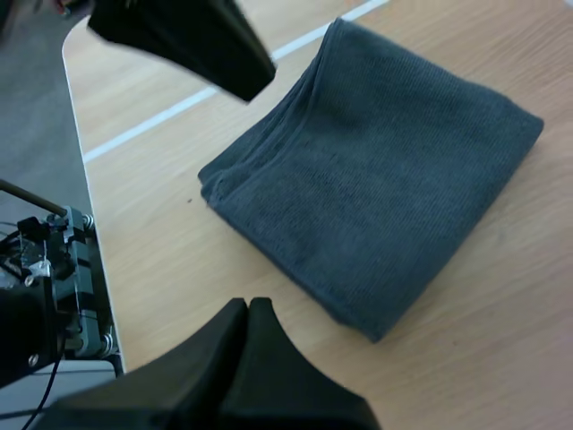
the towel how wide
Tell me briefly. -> 6.7 inches wide.
